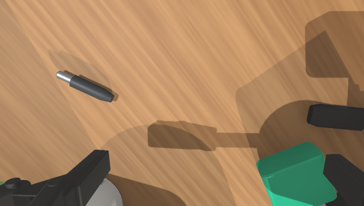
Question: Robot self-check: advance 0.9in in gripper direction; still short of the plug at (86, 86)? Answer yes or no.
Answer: Yes

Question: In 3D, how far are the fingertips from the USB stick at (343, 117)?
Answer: 4.2in

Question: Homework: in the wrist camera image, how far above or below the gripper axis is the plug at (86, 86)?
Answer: Up: 1.0in

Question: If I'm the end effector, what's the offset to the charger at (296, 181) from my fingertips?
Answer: Right: 2.2in, down: 1.3in, forward: 1.4in

